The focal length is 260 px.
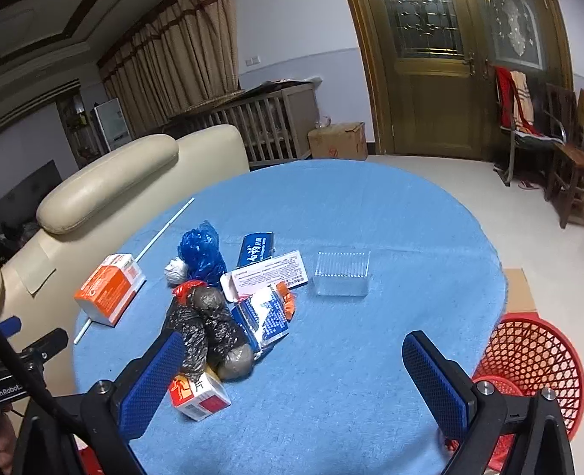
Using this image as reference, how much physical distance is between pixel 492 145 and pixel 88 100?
575.0 cm

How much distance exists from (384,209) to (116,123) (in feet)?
15.045

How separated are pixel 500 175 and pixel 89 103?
18.836 feet

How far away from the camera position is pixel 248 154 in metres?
2.467

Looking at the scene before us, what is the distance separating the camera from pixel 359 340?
300mm

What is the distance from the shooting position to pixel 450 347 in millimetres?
250

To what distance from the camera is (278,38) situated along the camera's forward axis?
2.220 m

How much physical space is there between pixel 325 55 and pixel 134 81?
9.689 ft

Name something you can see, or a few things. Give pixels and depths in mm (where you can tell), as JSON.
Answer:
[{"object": "crumpled black bag", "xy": [210, 329], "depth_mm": 280}, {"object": "clear plastic tray", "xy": [342, 272]}, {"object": "blue plastic bag", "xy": [201, 253], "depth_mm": 377}, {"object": "round blue table", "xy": [351, 422], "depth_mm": 214}, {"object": "red mesh basket", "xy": [531, 362]}, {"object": "white paper wad", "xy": [175, 270], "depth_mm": 444}]

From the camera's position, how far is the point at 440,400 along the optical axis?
6.8 cm

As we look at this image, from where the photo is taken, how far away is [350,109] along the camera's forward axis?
2.445 metres

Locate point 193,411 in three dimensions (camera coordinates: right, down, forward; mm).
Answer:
(-110, 193, 232)

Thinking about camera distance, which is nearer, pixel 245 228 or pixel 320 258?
pixel 320 258

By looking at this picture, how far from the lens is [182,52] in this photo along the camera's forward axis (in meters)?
2.550

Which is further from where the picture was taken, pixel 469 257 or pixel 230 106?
pixel 230 106

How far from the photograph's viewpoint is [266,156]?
2.400m

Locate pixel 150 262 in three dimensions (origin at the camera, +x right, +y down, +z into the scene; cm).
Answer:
(-34.2, 5.6, 57.0)
